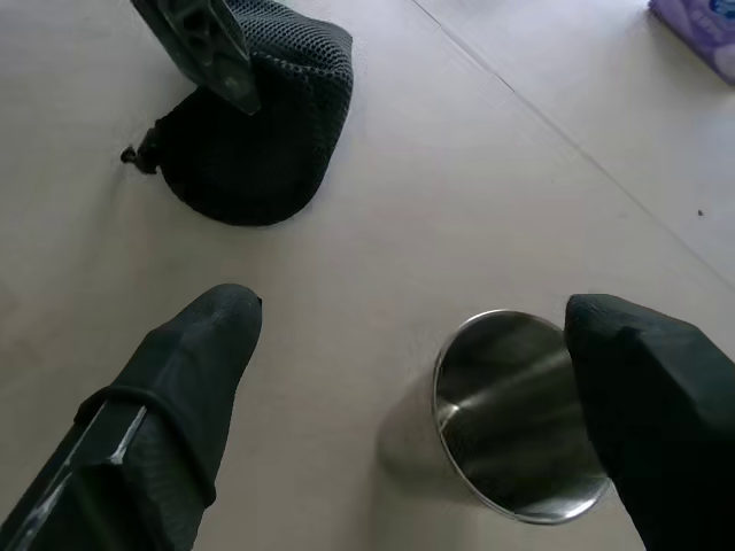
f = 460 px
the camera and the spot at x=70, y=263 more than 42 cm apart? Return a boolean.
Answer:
false
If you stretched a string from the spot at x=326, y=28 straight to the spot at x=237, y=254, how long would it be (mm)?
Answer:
That's roughly 122 mm.
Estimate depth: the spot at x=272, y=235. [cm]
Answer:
Looks like 22.6 cm.
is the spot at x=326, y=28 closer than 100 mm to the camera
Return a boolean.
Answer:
false
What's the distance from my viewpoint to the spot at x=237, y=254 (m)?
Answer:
Depth: 0.217 m.
